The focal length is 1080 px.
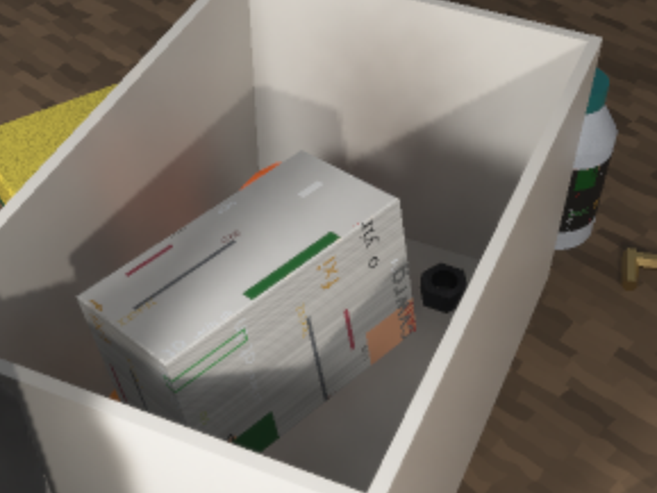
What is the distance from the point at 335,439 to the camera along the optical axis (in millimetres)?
573

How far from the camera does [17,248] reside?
1.520 ft

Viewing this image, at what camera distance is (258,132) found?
26.73 inches

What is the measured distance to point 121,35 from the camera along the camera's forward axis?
85.0cm

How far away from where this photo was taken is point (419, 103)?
612 mm

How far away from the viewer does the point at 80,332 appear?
53.6cm
